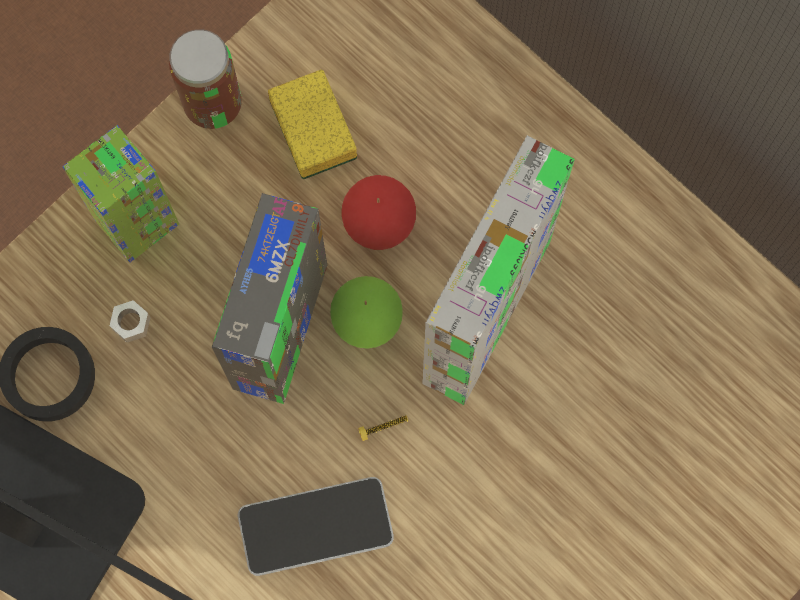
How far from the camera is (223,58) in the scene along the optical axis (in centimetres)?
180.2

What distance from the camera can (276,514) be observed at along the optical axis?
5.938 feet

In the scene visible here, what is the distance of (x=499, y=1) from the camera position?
219.4 cm

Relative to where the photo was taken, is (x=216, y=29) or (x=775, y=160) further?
(x=216, y=29)

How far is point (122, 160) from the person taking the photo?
172.3cm

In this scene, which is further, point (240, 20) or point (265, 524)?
point (240, 20)

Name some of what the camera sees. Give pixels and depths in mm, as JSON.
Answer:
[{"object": "jar", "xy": [205, 78], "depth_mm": 1796}, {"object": "box", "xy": [272, 298], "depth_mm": 1661}]

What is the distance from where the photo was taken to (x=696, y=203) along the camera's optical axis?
190.5 cm

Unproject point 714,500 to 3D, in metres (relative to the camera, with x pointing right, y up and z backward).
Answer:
(0.342, -0.218, -1.821)

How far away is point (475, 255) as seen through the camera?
1.59 meters

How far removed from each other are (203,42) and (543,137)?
40.5 cm

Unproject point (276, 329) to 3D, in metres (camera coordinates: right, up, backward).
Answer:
(-0.122, -0.029, -1.653)

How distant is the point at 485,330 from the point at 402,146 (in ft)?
1.29

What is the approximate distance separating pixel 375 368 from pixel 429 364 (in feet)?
0.43

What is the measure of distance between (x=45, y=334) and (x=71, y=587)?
27.7 cm

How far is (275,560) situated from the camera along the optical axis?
179.8 cm

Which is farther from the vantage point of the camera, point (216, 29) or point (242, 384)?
point (216, 29)

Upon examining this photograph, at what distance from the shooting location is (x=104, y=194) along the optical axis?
171.4 cm
